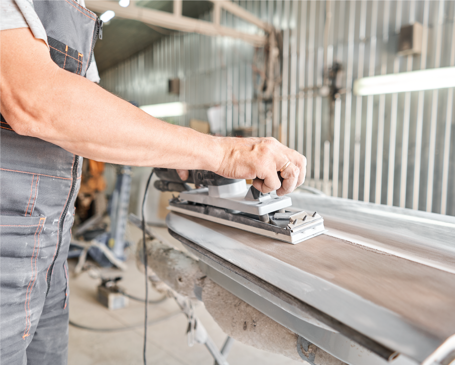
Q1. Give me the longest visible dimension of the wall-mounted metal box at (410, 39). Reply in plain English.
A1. My estimate is 0.20 m.

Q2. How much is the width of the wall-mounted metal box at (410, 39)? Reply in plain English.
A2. The wall-mounted metal box at (410, 39): about 0.14 m.

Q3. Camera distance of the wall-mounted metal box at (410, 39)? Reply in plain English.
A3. I'd estimate 2.30 m.

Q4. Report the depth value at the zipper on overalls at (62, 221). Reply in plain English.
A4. 0.71 m or so.

